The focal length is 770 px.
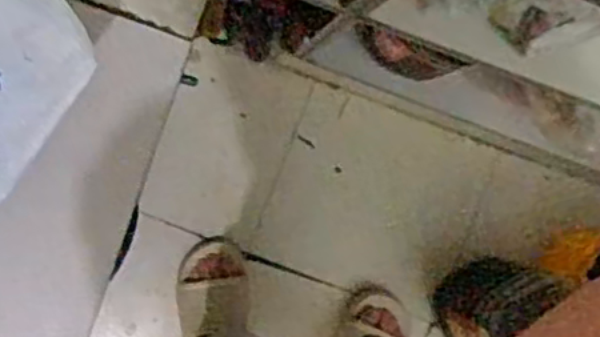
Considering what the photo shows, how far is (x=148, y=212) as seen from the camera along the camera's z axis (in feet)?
3.606

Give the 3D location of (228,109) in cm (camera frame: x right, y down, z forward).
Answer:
(-10.5, -8.5, 113.0)

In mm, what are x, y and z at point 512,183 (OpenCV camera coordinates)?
(313, 24, 1235)

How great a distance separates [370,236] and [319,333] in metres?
0.165

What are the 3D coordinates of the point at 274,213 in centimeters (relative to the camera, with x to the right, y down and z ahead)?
(-4.1, 6.8, 116.6)

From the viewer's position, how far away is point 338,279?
46.92 inches

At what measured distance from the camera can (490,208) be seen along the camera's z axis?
123.0 cm

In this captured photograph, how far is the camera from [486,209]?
1.229 metres

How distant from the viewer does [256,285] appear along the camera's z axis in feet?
3.794

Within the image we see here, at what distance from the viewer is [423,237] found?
1.215 metres

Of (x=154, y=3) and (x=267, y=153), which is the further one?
(x=267, y=153)

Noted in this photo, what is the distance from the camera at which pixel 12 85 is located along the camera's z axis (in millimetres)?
348

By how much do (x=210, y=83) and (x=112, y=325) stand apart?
0.382m

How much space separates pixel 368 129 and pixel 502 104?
0.613ft

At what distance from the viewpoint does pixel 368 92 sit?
1.180 m

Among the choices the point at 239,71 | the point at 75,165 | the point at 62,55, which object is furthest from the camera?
the point at 239,71

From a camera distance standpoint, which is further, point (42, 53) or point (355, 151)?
point (355, 151)

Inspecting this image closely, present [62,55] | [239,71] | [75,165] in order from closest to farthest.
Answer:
[62,55], [75,165], [239,71]

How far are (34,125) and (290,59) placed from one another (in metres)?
0.794

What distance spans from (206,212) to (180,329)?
18.3 centimetres

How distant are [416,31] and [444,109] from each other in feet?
1.307

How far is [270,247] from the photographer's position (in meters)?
1.165

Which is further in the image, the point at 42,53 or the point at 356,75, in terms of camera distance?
the point at 356,75
